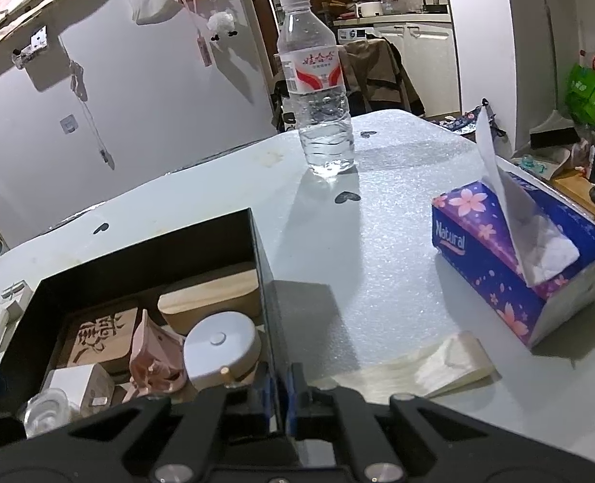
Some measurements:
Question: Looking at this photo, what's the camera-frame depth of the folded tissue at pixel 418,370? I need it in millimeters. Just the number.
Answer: 191

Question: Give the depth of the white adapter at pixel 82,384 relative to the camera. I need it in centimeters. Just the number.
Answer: 19.4

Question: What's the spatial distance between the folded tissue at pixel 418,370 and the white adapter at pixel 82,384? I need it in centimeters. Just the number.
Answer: 21.7

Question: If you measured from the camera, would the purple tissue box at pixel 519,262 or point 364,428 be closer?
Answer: point 364,428

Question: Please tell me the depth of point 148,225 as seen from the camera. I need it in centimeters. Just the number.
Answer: 43.6

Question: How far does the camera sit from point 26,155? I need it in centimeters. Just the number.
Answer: 95.5

